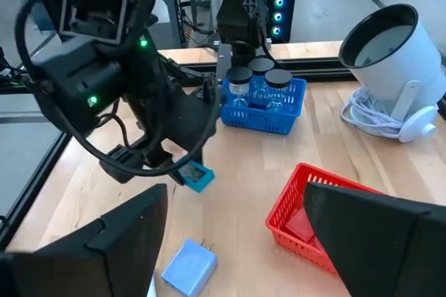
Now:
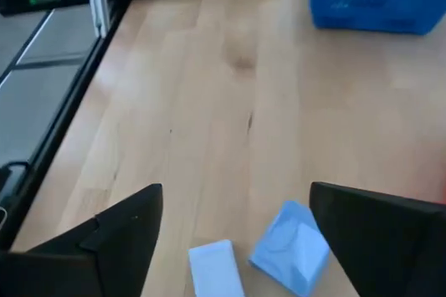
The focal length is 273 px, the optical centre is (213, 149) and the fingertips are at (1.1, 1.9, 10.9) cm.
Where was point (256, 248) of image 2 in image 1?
[165, 269]
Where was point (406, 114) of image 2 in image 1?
[268, 186]
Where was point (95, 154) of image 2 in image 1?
[61, 210]
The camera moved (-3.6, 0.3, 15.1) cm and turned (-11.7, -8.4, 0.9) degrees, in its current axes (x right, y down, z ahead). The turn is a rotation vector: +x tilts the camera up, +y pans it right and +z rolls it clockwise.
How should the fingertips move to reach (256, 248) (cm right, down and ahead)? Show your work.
Same point in image 1: (165, 269)
Lens distortion: small
Without the rotation = (165, 269) rotated by (11.7, 8.4, -0.9) degrees = (209, 206)
Parallax in x = 209 - 256 = -47 px
Pixels from centre = 209 - 213 = -4 px
Depth = (focal length · move right - pixels from centre · move ahead) / parallax = (273 · (-3.6) - (-4) · 15.1) / (-47) = (-982.8 - (-60.4)) / (-47) = -922.4 / (-47) = 19.6 cm
Right of the camera = (x - centre x) · depth / focal length = (256 - 213) · 19.6 / 273 = 3.1 cm
Down from the camera = (y - centre y) · depth / focal length = (248 - 149) · 19.6 / 273 = 7.1 cm
Offset = (right, down, depth) - fingertips = (3.1, 7.1, 19.6) - (1.1, 1.9, 10.9) = (2.0, 5.2, 8.7) cm
Is that point where the fingertips would close? no
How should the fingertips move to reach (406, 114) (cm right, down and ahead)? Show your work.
Same point in image 1: (268, 186)
Lens distortion: small
Without the rotation = (268, 186) rotated by (11.7, 8.4, -0.9) degrees = (311, 129)
Parallax in x = 311 - 406 = -95 px
Pixels from centre = 311 - 213 = 98 px
Depth = (focal length · move right - pixels from centre · move ahead) / parallax = (273 · (-3.6) - 98 · 15.1) / (-95) = (-982.8 - 1479.8) / (-95) = -2462.6 / (-95) = 25.9 cm
Right of the camera ≈ 18.5 cm
Down from the camera ≈ -3.4 cm
Offset = (right, down, depth) - fingertips = (18.5, -3.4, 25.9) - (1.1, 1.9, 10.9) = (17.4, -5.3, 15.0) cm
Is that point where the fingertips would close? no
